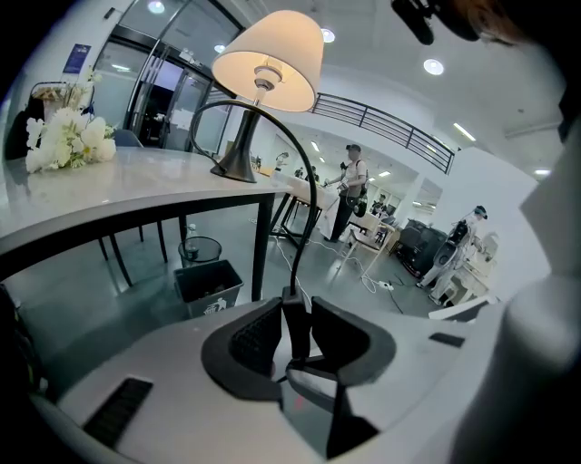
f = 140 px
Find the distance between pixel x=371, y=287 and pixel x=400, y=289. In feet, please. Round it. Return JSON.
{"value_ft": 2}
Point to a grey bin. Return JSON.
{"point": [210, 285]}
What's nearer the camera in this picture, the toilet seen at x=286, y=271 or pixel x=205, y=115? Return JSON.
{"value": null}
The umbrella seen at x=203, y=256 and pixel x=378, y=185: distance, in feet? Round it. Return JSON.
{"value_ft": null}
